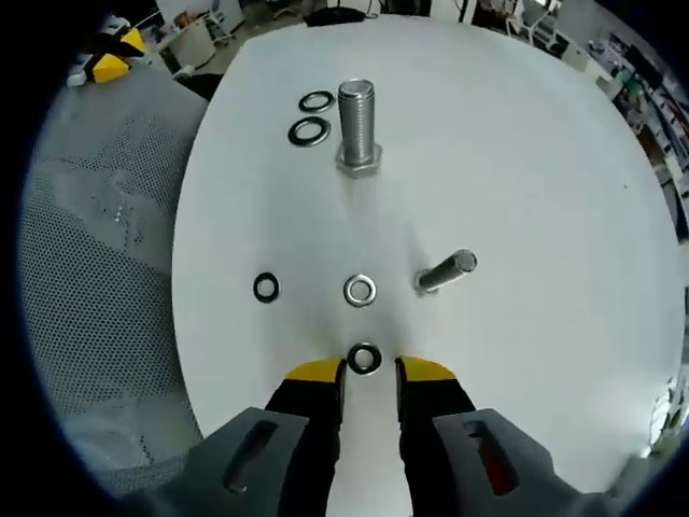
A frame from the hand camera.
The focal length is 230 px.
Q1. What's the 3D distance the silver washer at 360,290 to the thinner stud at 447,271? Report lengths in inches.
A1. About 2.4 in apart.

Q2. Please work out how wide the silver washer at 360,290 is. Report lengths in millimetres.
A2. Something like 19 mm.

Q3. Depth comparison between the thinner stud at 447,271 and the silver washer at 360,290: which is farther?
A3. The silver washer, I'd say.

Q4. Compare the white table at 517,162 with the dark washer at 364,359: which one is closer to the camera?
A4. The dark washer is in front.

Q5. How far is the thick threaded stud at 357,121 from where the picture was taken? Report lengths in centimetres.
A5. I'd say 10.8 cm.

